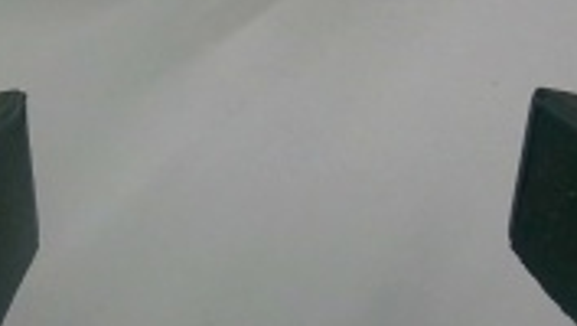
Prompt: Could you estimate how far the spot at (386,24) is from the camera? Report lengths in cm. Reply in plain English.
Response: Looks like 21.9 cm.

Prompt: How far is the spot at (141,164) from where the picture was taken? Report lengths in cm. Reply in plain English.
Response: The spot at (141,164) sits about 18.3 cm away.

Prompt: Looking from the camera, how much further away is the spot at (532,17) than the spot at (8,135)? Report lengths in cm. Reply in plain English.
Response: 12.9 cm.

